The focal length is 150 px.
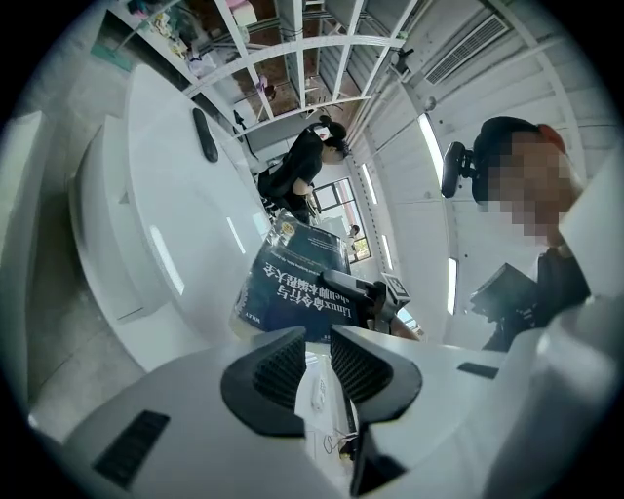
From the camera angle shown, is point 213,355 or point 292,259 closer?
point 213,355

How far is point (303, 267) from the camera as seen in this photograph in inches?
9.41

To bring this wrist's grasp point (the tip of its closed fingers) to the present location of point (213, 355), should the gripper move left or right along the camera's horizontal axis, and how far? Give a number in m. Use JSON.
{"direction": "left", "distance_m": 0.061}

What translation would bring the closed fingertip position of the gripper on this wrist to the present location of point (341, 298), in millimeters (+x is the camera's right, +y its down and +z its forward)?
(36, 23, 122)

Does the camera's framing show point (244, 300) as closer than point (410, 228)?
Yes

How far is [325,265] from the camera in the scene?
266mm

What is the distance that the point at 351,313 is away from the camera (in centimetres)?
22.3

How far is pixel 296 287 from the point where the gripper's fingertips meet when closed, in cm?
10.5

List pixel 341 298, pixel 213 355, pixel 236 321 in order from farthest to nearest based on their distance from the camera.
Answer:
pixel 341 298
pixel 236 321
pixel 213 355

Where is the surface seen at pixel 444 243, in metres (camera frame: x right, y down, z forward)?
(2.543, -0.177, 2.352)

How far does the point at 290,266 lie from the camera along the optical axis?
226mm

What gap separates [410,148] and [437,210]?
4.221 ft

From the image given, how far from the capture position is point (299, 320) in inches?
7.07

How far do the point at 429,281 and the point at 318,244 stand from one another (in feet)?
12.456

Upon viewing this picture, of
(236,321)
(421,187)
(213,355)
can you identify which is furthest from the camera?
(421,187)

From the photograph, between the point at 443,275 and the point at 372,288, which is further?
the point at 443,275

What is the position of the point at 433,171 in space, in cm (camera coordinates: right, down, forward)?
(201.5, -138.1, 191.7)

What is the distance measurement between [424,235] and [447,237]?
1.915 ft

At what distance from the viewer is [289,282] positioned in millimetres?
208

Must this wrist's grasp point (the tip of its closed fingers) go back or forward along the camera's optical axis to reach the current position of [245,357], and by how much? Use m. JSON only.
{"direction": "back", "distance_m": 0.049}

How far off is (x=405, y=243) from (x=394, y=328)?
4.008 m

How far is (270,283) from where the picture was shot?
0.192 m

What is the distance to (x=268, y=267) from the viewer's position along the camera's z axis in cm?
20.5

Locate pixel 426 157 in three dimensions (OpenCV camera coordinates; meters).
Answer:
(1.932, -1.641, 1.925)

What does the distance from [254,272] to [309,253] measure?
0.351 feet

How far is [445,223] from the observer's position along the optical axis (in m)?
2.240

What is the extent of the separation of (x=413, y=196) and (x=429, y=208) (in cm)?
40.4
